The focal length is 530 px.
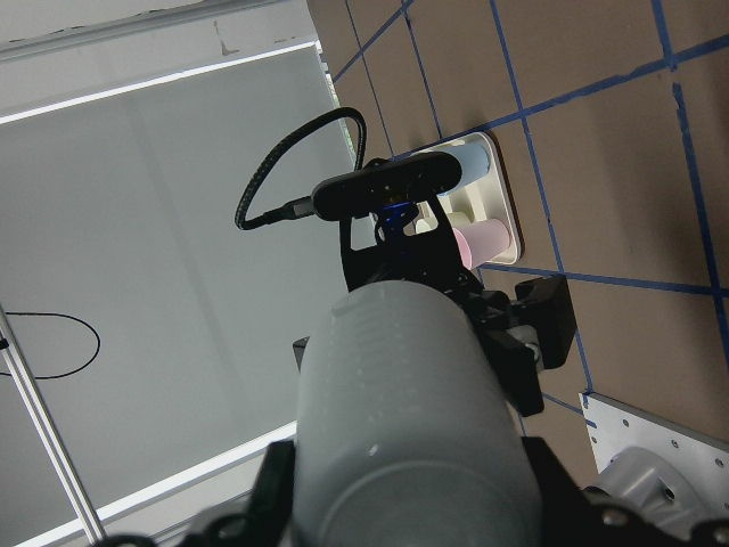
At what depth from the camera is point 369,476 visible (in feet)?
0.384

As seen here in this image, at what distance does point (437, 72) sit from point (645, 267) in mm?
468

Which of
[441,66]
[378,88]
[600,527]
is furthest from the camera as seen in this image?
[378,88]

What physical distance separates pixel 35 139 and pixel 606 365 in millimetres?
1564

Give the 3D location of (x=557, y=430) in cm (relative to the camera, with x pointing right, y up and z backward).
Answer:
(34.1, -28.0, -94.9)

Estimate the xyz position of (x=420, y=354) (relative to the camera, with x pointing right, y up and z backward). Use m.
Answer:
(0.015, -0.023, -0.149)

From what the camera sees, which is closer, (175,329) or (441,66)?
(441,66)

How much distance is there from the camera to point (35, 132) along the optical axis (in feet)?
4.902

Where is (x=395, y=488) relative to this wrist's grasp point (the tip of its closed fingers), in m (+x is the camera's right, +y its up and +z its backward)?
(-0.005, 0.010, 0.043)

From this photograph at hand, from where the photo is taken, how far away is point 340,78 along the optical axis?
129.9cm

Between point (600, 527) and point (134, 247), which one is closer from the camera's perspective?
point (600, 527)

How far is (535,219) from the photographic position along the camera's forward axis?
0.790m

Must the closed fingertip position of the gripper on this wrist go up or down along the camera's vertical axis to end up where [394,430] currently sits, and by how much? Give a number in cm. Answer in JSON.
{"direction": "up", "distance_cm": 2.2}

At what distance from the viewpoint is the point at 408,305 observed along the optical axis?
0.176 meters

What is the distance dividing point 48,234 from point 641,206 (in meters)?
1.545

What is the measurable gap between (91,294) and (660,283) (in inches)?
59.70

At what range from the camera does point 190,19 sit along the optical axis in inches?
53.91

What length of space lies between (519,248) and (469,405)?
749 millimetres

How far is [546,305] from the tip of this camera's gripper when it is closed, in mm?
114

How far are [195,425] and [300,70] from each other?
47.62 inches

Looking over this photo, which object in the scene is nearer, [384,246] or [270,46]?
[384,246]

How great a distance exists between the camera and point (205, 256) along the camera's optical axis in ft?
5.537

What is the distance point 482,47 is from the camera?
2.488ft

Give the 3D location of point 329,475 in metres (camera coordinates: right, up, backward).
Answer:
(-0.008, -0.046, -0.120)

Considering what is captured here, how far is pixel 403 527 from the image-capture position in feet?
0.390

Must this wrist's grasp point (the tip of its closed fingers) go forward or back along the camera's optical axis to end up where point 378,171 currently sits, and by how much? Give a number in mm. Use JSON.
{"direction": "forward", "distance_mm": 137}

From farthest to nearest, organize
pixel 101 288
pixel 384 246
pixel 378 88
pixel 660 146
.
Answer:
pixel 101 288
pixel 378 88
pixel 660 146
pixel 384 246
